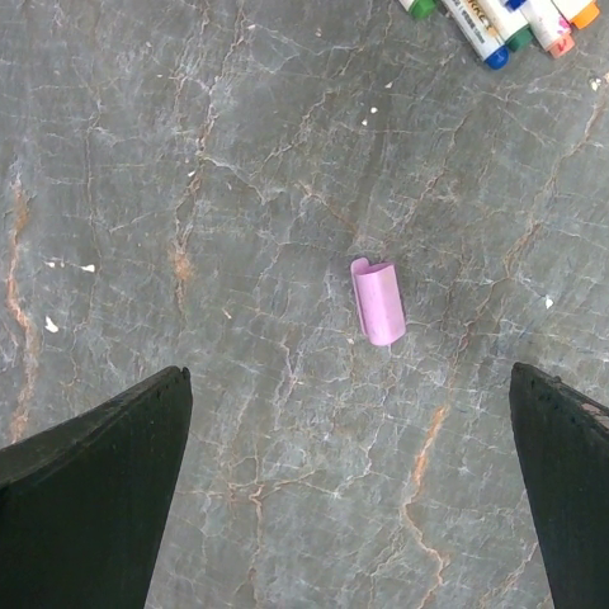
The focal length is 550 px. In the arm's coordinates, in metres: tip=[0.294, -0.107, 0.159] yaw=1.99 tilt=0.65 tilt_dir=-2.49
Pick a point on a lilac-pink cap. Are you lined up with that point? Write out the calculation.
Lilac-pink cap: at (378, 298)
Where the gripper would land if it went straight down: (397, 275)
Offset right in the image ≈ -0.009 m
Offset up in the image ≈ -0.009 m
Image right, in the arm's axes = (cos(yaw), sin(yaw)) = (cos(1.99), sin(1.99)) = (-0.407, 0.913)
Image up, in the arm's axes = (-sin(yaw), cos(yaw)) = (-0.913, -0.407)
Move = offset right · image right + offset up · image up = -0.009 · (-0.407, 0.913) + (-0.009) · (-0.913, -0.407) = (0.012, -0.005) m
New position = tip + move = (0.294, -0.107) + (0.012, -0.005) = (0.306, -0.112) m
Length of the move = √(0.012² + (-0.005)²) = 0.013 m
Lined up (within 0.02 m)? 0.013 < 0.02, so yes
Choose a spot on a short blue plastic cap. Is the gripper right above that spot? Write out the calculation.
Short blue plastic cap: at (497, 60)
Where the gripper would land if it went straight down: (397, 275)
Offset right in the image ≈ 0.044 m
Offset up in the image ≈ 0.102 m
Image right, in the arm's axes = (cos(yaw), sin(yaw)) = (cos(1.99), sin(1.99)) = (-0.407, 0.913)
Image up, in the arm's axes = (-sin(yaw), cos(yaw)) = (-0.913, -0.407)
Move = offset right · image right + offset up · image up = 0.044 · (-0.407, 0.913) + 0.102 · (-0.913, -0.407) = (-0.111, -0.001) m
New position = tip + move = (0.294, -0.107) + (-0.111, -0.001) = (0.183, -0.108) m
Length of the move = √((-0.111)² + (-0.001)²) = 0.111 m
Lined up (within 0.02 m)? 0.111 ≥ 0.02, so no
